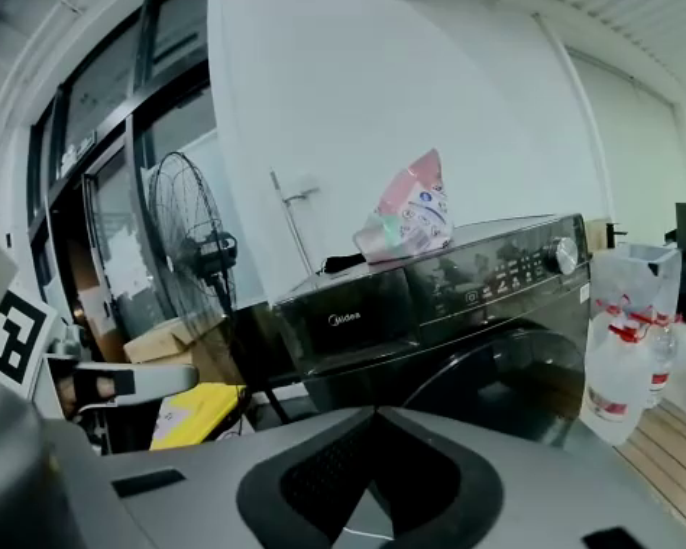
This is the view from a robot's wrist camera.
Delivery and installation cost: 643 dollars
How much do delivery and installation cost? Delivery and installation cost 643 dollars.
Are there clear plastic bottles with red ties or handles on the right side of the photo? Yes, clear plastic bottles with red at the top stand on the right.
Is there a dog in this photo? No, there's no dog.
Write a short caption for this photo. Gripper view of a dark Midea washing machine
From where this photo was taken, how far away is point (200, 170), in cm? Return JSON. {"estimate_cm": 131.2}
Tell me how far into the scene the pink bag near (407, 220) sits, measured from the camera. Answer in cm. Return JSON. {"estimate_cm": 31.5}
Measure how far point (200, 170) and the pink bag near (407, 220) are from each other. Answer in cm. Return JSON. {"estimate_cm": 157.6}
